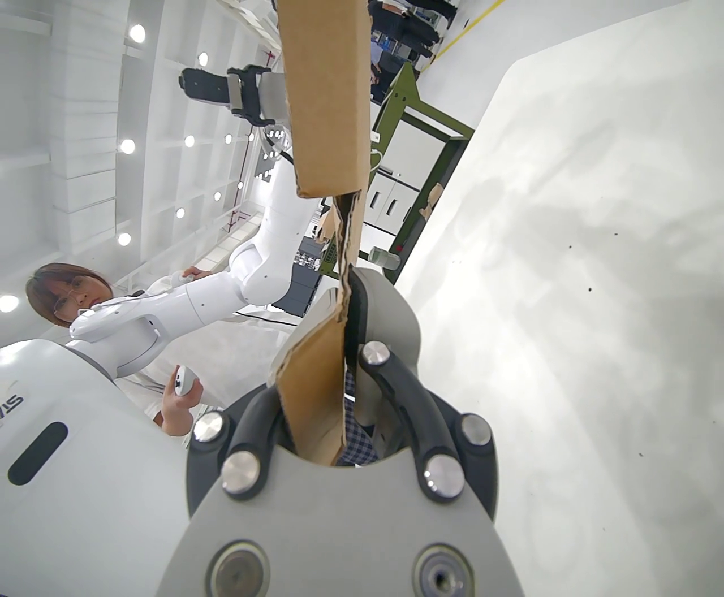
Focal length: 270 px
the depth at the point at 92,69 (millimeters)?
2707 millimeters
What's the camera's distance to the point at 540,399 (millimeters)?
237 millimeters
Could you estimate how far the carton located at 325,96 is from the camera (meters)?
0.072 meters
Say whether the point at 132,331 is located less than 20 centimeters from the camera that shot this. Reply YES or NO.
NO
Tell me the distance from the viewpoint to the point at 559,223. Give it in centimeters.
27.3 centimeters
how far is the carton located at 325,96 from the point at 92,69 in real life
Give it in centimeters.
464.0 centimeters
